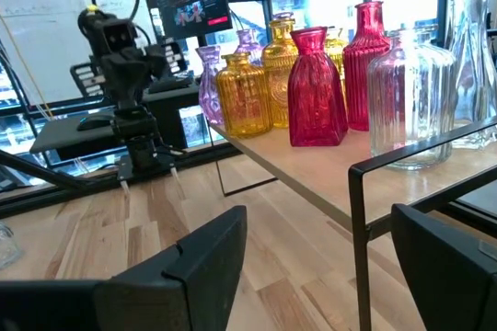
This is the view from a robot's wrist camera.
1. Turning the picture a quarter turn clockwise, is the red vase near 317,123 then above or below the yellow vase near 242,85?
below
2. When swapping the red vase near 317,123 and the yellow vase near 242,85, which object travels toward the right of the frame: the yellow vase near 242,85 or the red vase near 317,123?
the yellow vase
